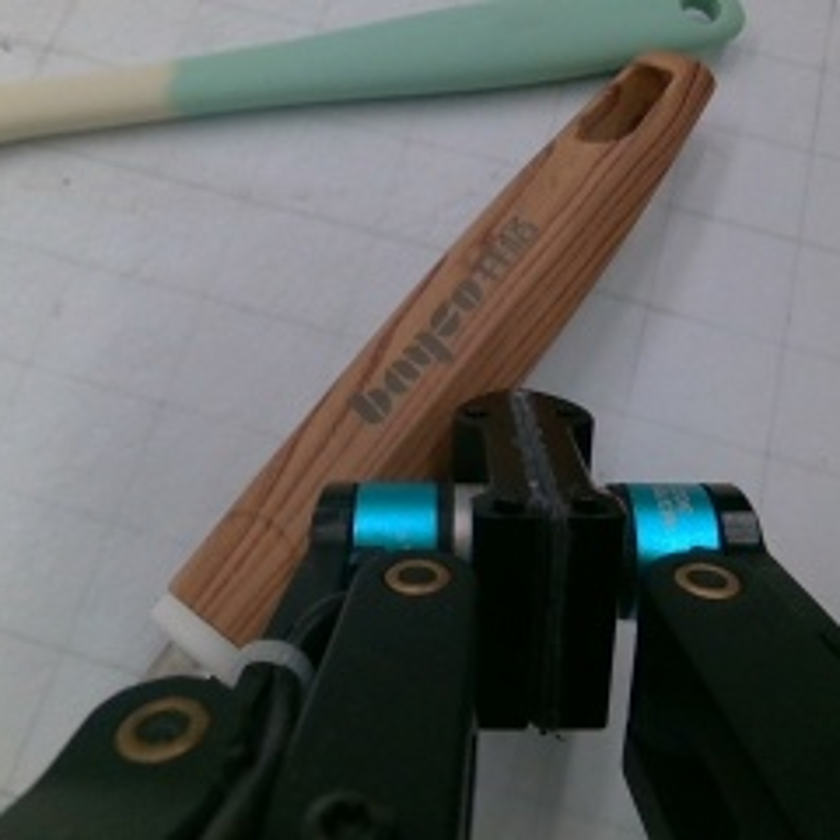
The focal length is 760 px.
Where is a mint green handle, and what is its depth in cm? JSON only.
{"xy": [488, 43], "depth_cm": 13.5}
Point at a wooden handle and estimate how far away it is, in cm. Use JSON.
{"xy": [460, 344], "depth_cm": 9.7}
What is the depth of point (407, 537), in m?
0.077
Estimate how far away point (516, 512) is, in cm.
7.4
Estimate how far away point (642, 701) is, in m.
0.070
